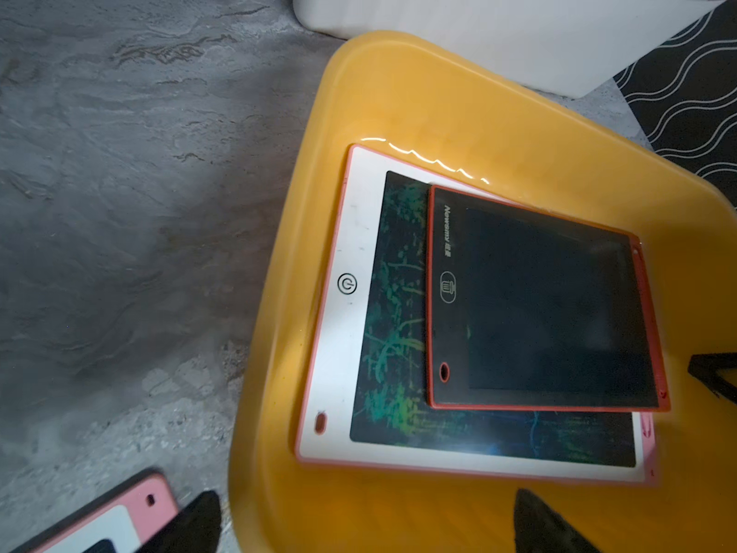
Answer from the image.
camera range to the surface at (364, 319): 0.179 m
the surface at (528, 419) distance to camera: 0.210 m
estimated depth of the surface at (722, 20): 0.301 m
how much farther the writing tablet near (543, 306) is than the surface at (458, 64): 0.059 m
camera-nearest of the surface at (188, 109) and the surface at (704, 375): the surface at (188, 109)
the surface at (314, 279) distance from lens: 0.171 m
